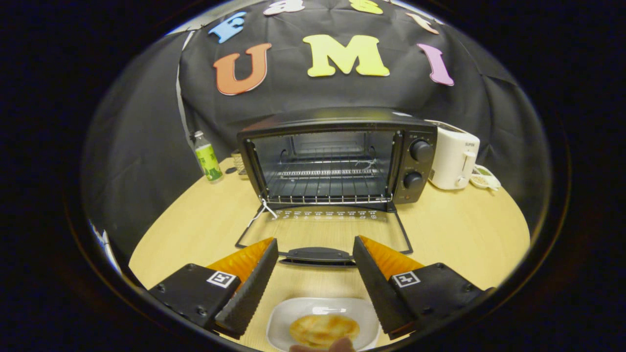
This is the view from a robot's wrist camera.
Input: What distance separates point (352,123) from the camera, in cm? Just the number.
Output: 20.5
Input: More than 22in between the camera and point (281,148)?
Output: No.
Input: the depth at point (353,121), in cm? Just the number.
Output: 20.4
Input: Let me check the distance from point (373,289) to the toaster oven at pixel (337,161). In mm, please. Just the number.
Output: 379
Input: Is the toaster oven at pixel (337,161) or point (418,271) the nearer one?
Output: point (418,271)
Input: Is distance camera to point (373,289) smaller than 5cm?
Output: No.
